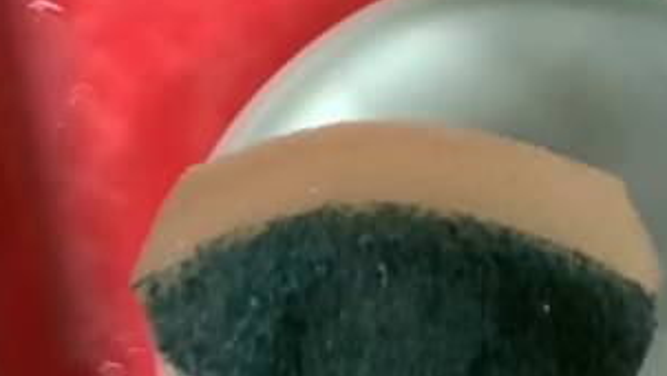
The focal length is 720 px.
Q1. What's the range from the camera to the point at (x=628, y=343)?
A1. About 0.070 metres.

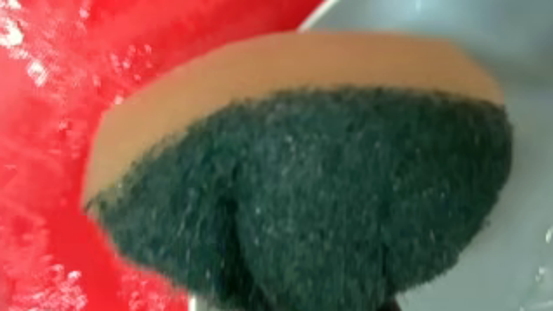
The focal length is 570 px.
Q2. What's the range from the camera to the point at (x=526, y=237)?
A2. About 0.148 metres.

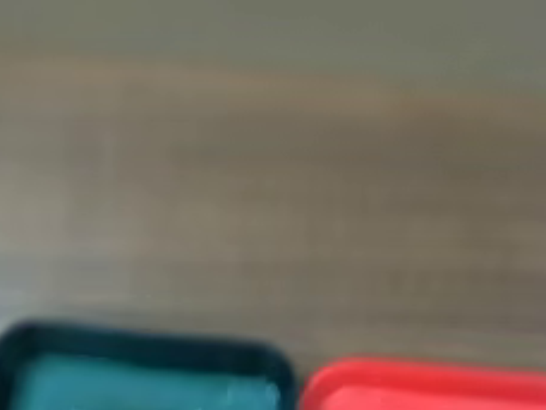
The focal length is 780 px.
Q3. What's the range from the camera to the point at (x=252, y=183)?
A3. About 0.608 metres.

